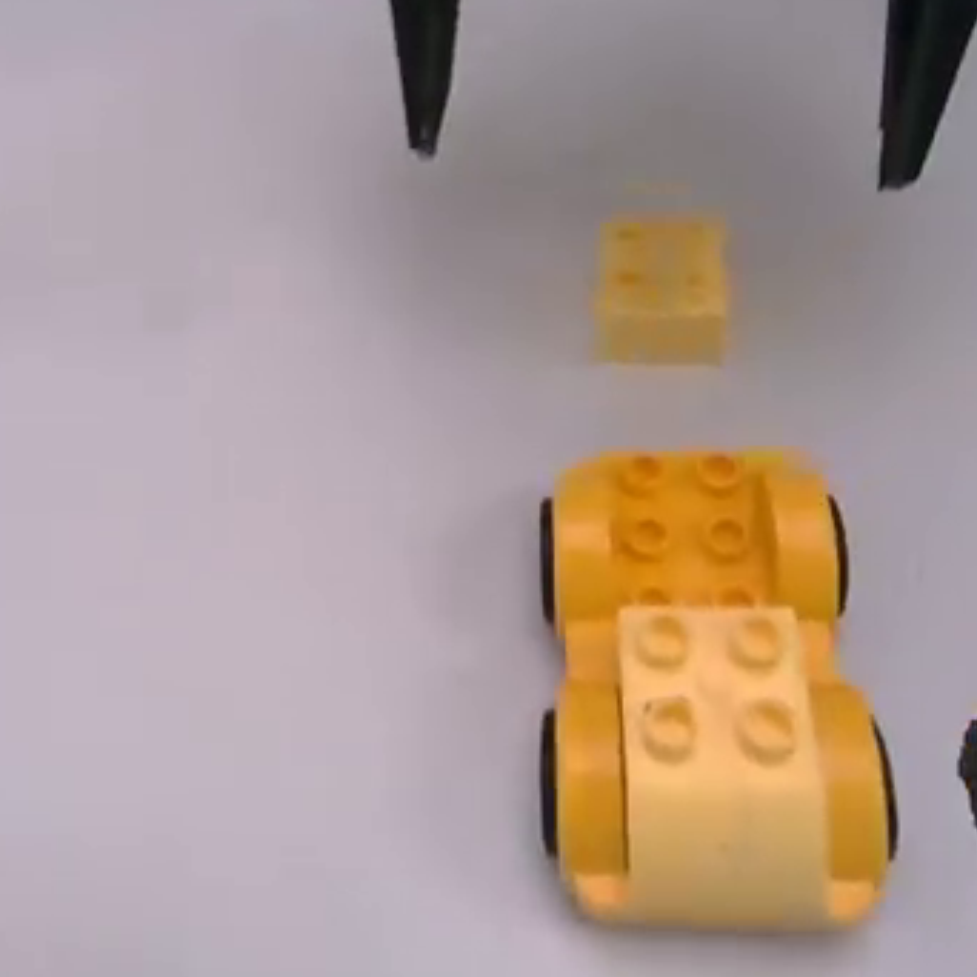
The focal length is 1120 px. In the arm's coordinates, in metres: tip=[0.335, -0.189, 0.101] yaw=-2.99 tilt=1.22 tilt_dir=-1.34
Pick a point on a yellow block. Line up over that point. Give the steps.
Yellow block: pixel (661, 301)
Going straight down, the gripper lands: below the image
Error right in the image ~ 0.043 m
Error up in the image ~ 0.159 m
Image right, in the arm's axes = (cos(yaw), sin(yaw)) = (cos(-2.99), sin(-2.99)) = (-0.989, -0.151)
Image up, in the arm's axes = (-sin(yaw), cos(yaw)) = (0.151, -0.989)
Move = error right * image right + error up * image up = 0.043 * (-0.989, -0.151) + 0.159 * (0.151, -0.989) = (-0.019, -0.164) m
New position = tip + move = (0.335, -0.189) + (-0.019, -0.164) = (0.316, -0.353) m
Length of the move = sqrt((-0.019)**2 + (-0.164)**2) = 0.165 m
Lined up to begin with (within 0.02 m)? 0.165 >= 0.02, so no
